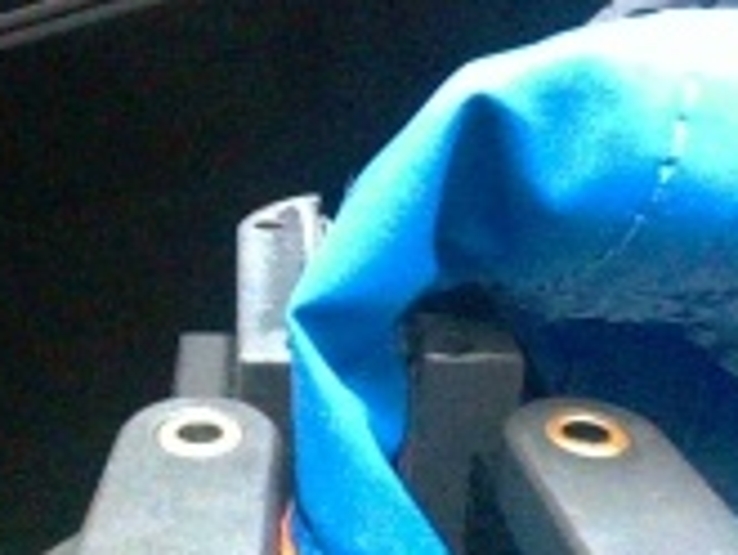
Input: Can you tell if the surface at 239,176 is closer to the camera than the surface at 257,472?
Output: No.
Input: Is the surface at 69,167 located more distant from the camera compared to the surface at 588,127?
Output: Yes.
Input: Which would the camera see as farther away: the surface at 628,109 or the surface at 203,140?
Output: The surface at 203,140.
